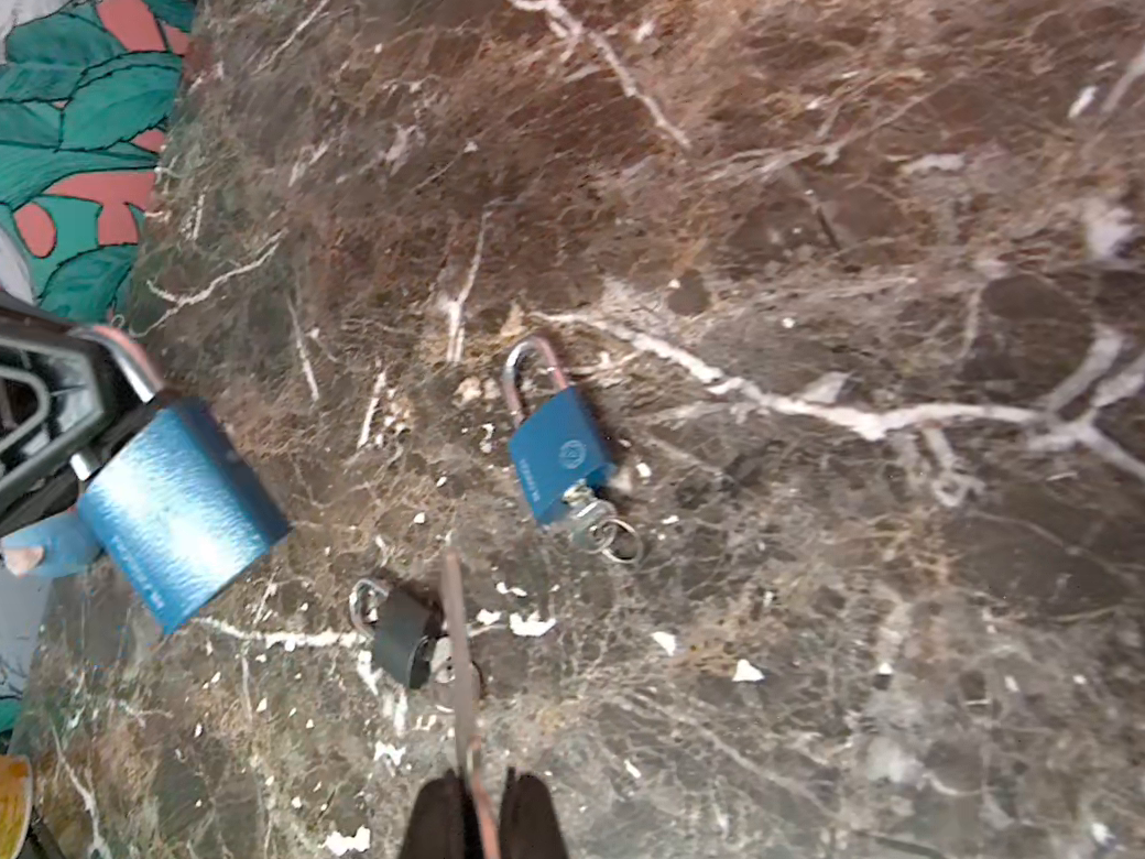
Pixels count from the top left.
- 3D distance between the black padlock at (404, 624) and the keyed blue padlock at (558, 445): 104 millimeters.
- the keyed blue padlock at (558, 445) breadth: 37 millimeters.
- real length of the keyed blue padlock at (558, 445): 91 millimeters.
- the keyed blue padlock at (558, 445) z-depth: 275 millimeters.
- camera-to-black padlock at (404, 624) distance: 316 millimeters.
